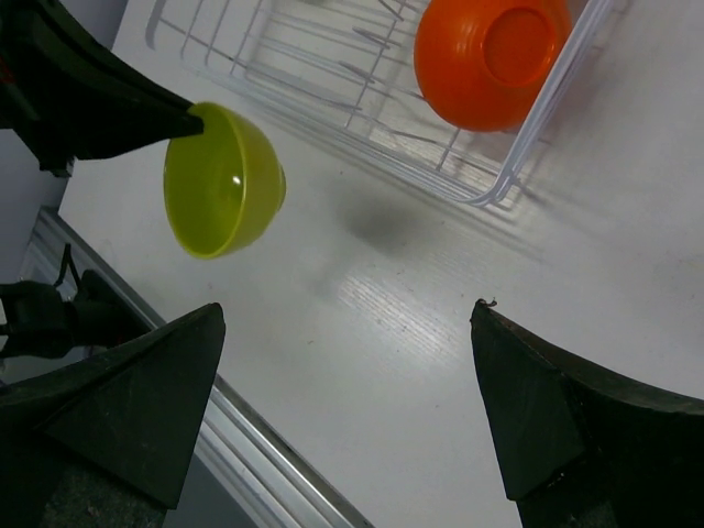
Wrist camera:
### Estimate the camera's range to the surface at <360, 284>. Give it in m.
Approx. 0.43 meters.

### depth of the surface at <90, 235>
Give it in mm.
Approx. 679 millimeters.

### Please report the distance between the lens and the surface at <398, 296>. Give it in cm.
Approx. 41 centimeters.

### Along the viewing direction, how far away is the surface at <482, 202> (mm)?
Approx. 367 millimeters.

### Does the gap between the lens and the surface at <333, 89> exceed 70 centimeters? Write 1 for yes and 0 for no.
0

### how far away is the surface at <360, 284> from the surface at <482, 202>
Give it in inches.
Approx. 6 inches.

